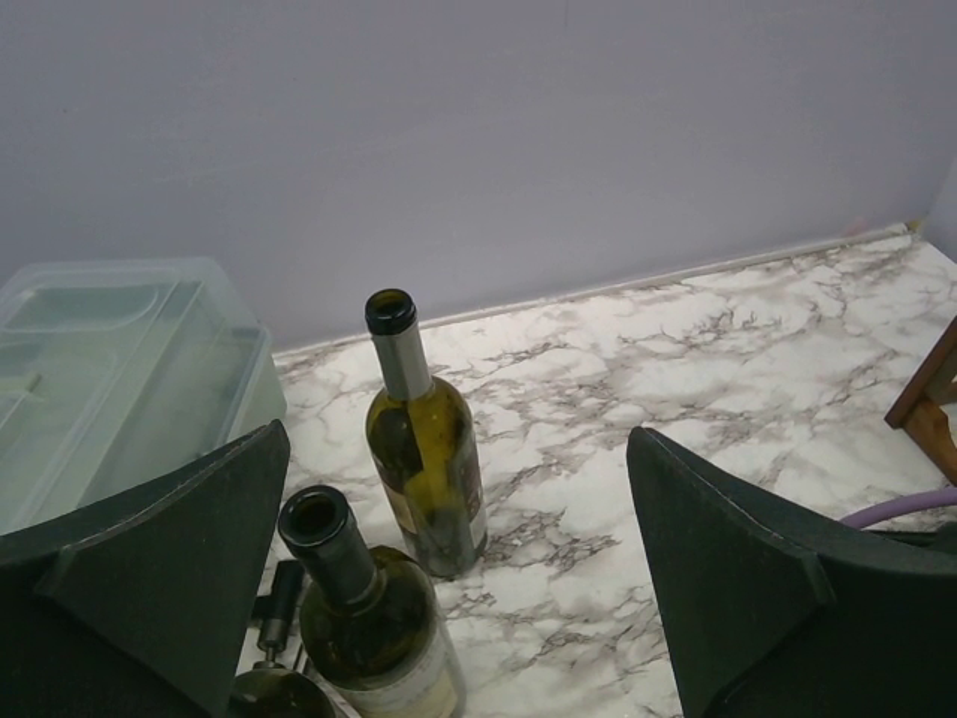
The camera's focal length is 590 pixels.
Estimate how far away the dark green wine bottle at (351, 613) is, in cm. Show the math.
Physical size: about 7.0 cm
Endpoints: (301, 631), (431, 586)
Apparent size = sqrt((431 - 301)^2 + (631 - 586)^2) = 138 px
Distance = focal length * physical size / apparent size = 590 * 7.0 / 138 = 29.9 cm
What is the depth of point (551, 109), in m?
0.595
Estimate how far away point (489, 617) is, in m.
0.492
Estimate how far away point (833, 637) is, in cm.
6.4
